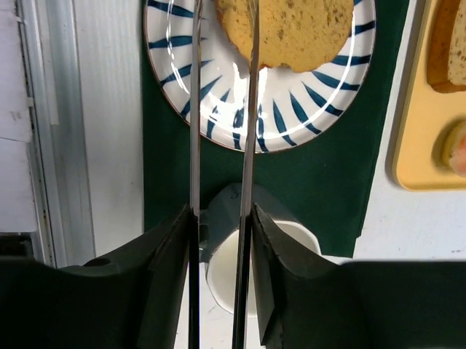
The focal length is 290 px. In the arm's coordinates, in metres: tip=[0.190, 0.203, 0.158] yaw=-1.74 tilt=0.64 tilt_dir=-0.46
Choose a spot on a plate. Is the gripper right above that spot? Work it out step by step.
Plate: pixel (300, 103)
Where the gripper would land: (199, 159)
Gap right in the picture ≈ 0.099 m
Gap up in the picture ≈ 0.052 m
Picture right, in the arm's axes = (cos(yaw), sin(yaw)) = (cos(-1.74), sin(-1.74)) = (-0.168, -0.986)
Picture up, in the arm's axes = (-sin(yaw), cos(yaw)) = (0.986, -0.168)
Move = gap right · picture right + gap up · picture up = 0.099 · (-0.168, -0.986) + 0.052 · (0.986, -0.168) = (0.035, -0.106) m
Goal = tip + move = (0.190, 0.203) + (0.035, -0.106) = (0.225, 0.097) m
Distance to move = √(0.035² + (-0.106)²) = 0.112 m
Lined up (within 0.02 m)? 0.112 ≥ 0.02, so no
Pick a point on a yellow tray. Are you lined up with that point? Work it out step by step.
Yellow tray: pixel (431, 113)
Where the gripper would land: (199, 159)
Gap right in the picture ≈ 0.263 m
Gap up in the picture ≈ 0.042 m
Picture right, in the arm's axes = (cos(yaw), sin(yaw)) = (cos(-1.74), sin(-1.74)) = (-0.168, -0.986)
Picture up, in the arm's axes = (-sin(yaw), cos(yaw)) = (0.986, -0.168)
Move = gap right · picture right + gap up · picture up = 0.263 · (-0.168, -0.986) + 0.042 · (0.986, -0.168) = (-0.003, -0.266) m
Goal = tip + move = (0.190, 0.203) + (-0.003, -0.266) = (0.187, -0.063) m
Distance to move = √((-0.003)² + (-0.266)²) = 0.266 m
Lined up (within 0.02 m)? 0.266 ≥ 0.02, so no
